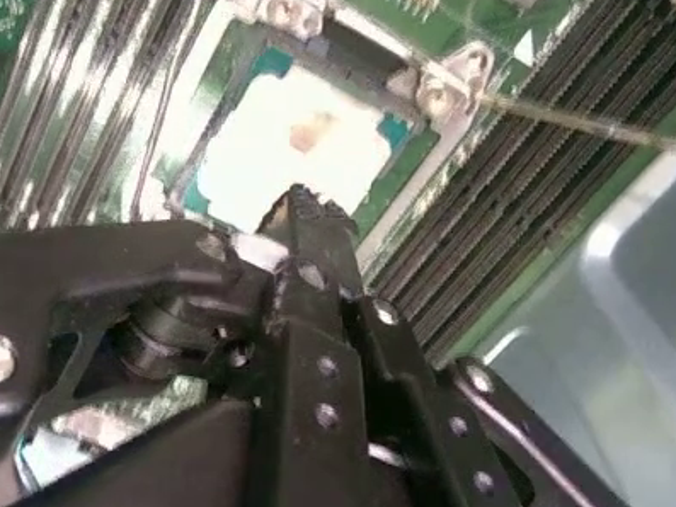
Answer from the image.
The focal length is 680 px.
1. Distance to point (29, 164) exceeds distance to point (92, 283) by how much? (Unit: cm) Roughly is fine.
9
2. Compute the depth of point (286, 324) in camera coordinates. (Unit: cm) Roughly is fine.
10
3. Check whether the distance from the camera to point (239, 468) exceeds 14 centimetres.
no
4. Give me the depth of point (84, 502). (Unit: cm) Roughly is fine.
6
5. Distance from camera: which is greater, point (84, 489) or point (431, 385)?
point (431, 385)
6. So how far is point (29, 164) from point (84, 502)? (Unit: cm) Roughly is fine.
15
